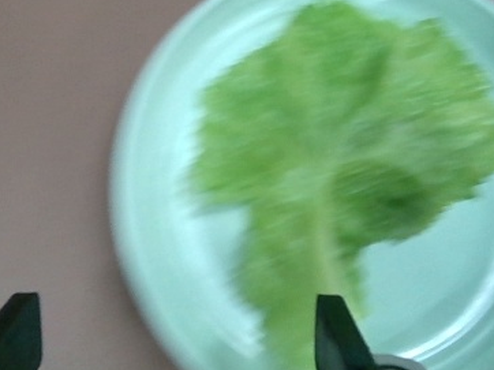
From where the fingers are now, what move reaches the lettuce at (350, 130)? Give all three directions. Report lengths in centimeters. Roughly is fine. Right: 7 centimeters; up: 6 centimeters; forward: 6 centimeters.
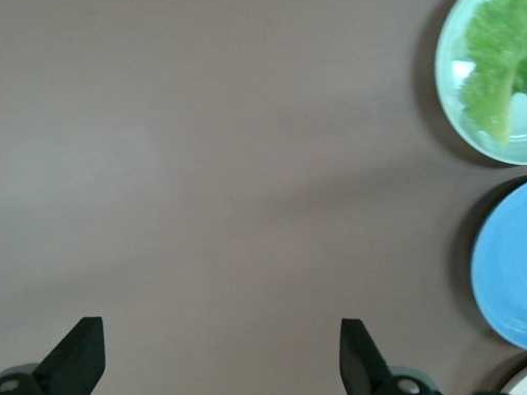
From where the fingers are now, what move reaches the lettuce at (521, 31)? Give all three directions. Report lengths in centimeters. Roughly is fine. Right: 28 centimeters; up: 20 centimeters; forward: 25 centimeters.
